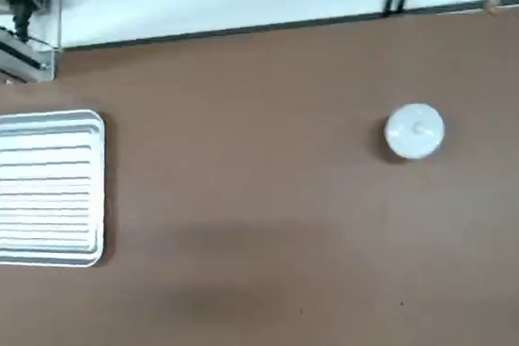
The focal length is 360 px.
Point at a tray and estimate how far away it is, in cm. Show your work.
Pixel: (23, 174)
Edges: (23, 114), (23, 263)
Size in pixels = 263 − 114 = 149 px
Physical size ≈ 19.8 cm
Depth = focal length × physical size / size in pixels = 360 × 19.8 / 149 = 47.8 cm
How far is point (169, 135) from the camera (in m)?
0.434
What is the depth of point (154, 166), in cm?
43.9
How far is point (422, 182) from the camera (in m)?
0.371
